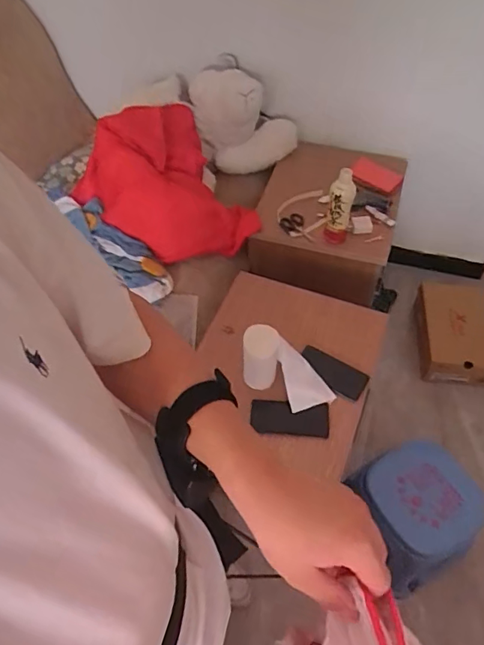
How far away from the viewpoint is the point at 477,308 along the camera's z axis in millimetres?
1688

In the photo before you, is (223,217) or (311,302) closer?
(311,302)

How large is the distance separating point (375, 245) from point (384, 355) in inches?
25.00

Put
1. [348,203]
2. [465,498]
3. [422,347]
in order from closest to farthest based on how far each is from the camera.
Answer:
[465,498]
[348,203]
[422,347]

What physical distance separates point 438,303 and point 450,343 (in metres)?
0.172

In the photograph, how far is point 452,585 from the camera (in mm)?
1386

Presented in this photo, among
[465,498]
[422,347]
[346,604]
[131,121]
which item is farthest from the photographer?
[422,347]

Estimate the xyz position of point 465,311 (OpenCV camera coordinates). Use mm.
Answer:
(798, -38, 1709)

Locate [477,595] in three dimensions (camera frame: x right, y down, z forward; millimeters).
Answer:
(672, 778, 1362)

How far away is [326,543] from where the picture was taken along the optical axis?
1.126 ft

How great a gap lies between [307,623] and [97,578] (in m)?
1.108

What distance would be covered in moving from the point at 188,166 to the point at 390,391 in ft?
3.596

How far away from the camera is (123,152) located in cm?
142.7

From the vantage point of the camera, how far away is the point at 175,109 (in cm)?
167.4

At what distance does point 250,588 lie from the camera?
1.265 meters

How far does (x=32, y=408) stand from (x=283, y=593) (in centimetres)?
121.3

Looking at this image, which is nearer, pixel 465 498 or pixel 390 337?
pixel 465 498

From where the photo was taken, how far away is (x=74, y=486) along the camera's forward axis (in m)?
0.269

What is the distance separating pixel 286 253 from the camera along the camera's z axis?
1519mm

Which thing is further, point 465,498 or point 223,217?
point 223,217

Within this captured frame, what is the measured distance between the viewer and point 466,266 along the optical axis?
1978 millimetres

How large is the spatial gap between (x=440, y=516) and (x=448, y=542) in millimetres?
57

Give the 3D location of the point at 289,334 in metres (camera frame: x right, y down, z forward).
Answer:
(0.125, 0.032, 1.248)
